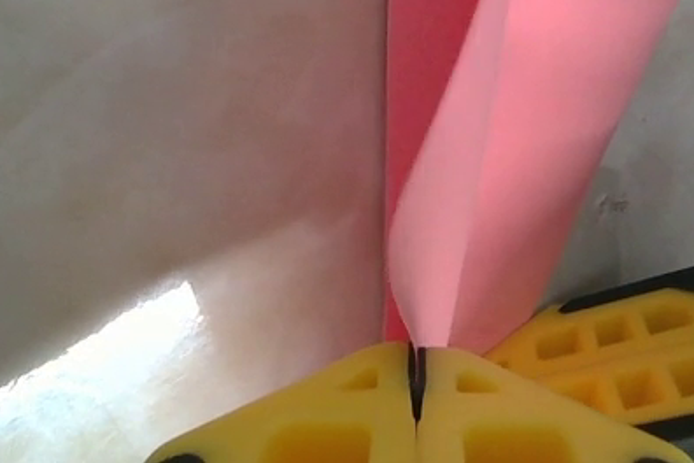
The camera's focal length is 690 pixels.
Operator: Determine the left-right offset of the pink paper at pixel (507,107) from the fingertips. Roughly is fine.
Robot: It comes to 0.02 metres right.
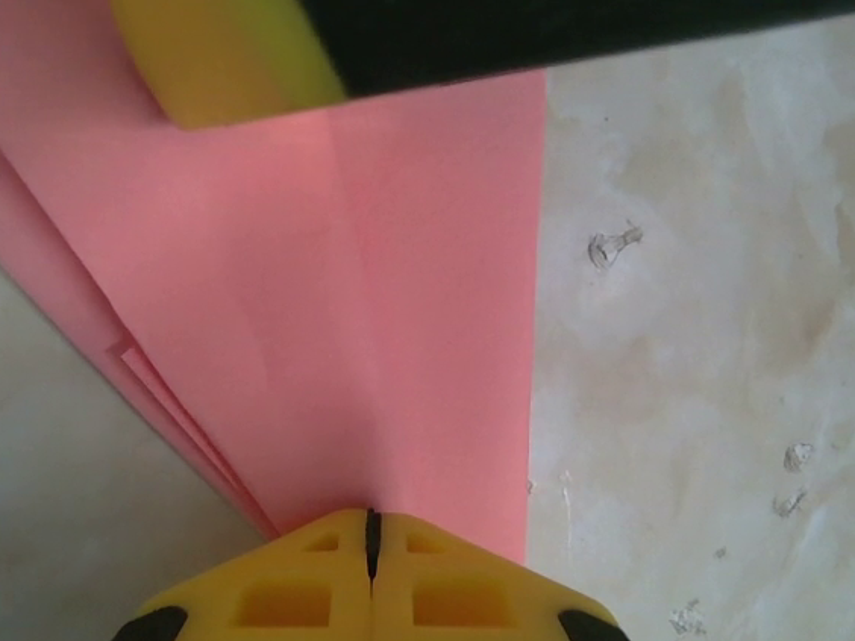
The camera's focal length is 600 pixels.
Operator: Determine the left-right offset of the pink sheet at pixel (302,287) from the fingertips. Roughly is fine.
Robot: It comes to 0.01 metres left.
